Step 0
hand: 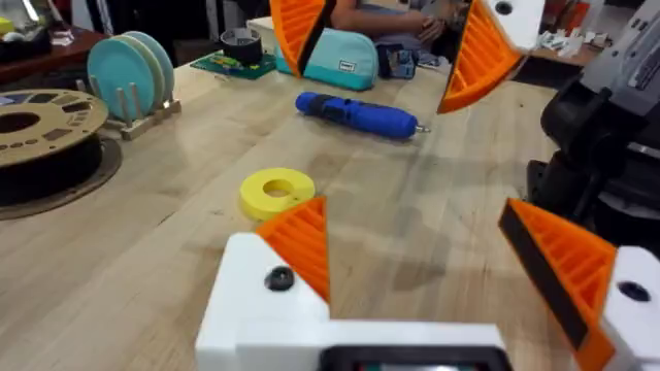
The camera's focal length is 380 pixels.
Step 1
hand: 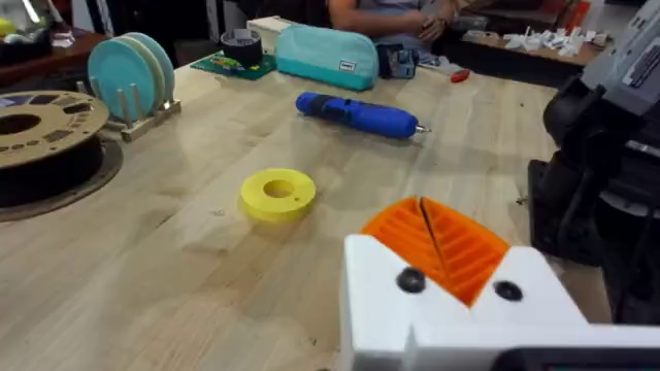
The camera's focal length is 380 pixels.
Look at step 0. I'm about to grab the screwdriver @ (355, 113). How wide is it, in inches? 1.9
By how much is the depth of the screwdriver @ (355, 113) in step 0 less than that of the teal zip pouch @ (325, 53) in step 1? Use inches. 6.5
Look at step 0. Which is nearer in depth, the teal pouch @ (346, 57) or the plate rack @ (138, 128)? plate rack
